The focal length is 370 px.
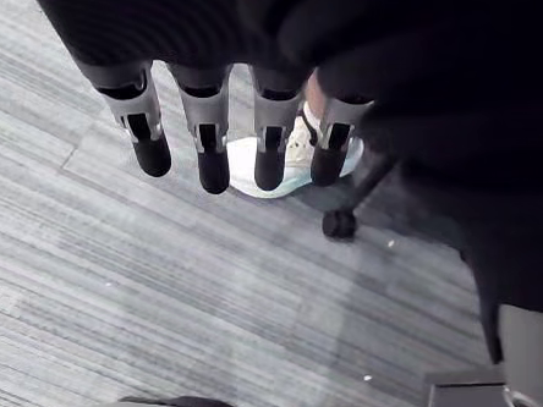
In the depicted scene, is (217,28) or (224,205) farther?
(224,205)

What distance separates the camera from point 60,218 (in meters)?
0.617

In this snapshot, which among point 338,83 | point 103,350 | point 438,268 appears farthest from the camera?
point 438,268

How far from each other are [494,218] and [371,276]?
0.730 metres

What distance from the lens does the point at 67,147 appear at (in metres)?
0.671

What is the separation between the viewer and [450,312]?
762 millimetres

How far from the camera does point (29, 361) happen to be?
1.721ft

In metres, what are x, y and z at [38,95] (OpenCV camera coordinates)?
(-0.416, -0.189, 0.695)

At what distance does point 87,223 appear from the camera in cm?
62.5

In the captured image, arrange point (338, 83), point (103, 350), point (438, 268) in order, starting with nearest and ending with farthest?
point (338, 83)
point (103, 350)
point (438, 268)

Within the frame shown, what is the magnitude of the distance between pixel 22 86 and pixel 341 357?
0.757 meters

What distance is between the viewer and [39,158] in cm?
64.8

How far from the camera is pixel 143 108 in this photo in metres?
0.127

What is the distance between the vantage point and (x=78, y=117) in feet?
2.291

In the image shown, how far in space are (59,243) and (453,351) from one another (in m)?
0.768

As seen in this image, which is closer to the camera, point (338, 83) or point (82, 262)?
point (338, 83)

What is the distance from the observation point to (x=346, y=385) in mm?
636

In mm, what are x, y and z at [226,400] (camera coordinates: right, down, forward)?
(-73, 320, 572)

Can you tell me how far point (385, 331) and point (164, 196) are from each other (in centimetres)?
50.0

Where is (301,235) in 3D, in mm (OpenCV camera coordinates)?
(60, 66, 733)

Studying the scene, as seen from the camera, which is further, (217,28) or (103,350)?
(103,350)

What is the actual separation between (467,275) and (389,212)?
9.23 inches

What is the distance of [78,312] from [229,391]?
268mm
